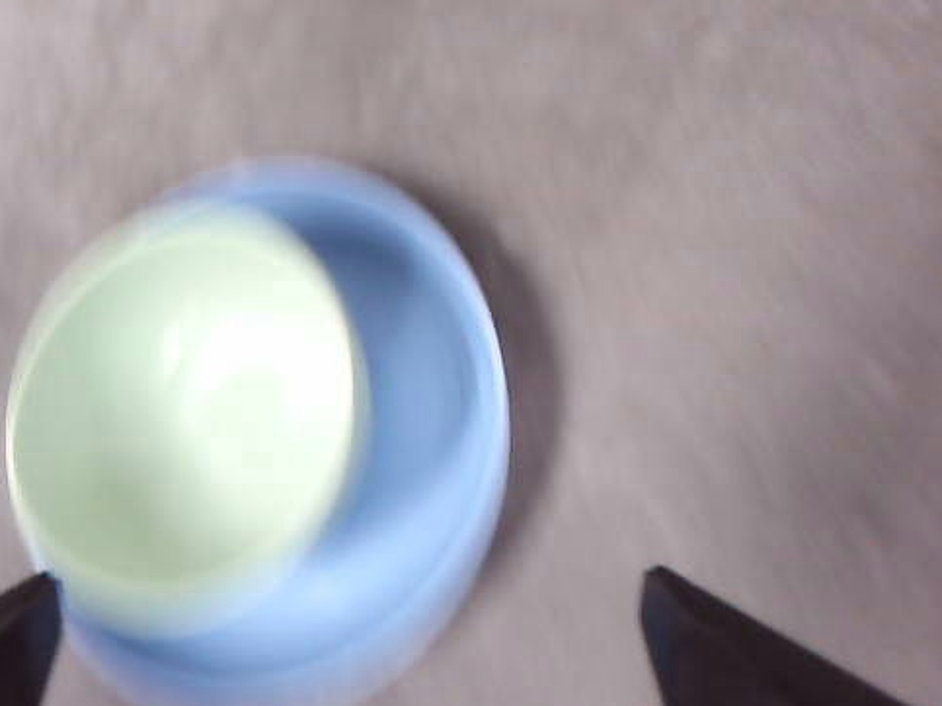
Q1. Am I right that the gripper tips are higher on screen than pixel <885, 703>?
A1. yes

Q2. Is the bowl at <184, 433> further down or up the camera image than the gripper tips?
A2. up

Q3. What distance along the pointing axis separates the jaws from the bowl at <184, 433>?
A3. ~8.0 inches

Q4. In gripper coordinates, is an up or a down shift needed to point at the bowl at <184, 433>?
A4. down

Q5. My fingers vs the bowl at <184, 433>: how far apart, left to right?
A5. left: 2.5 inches

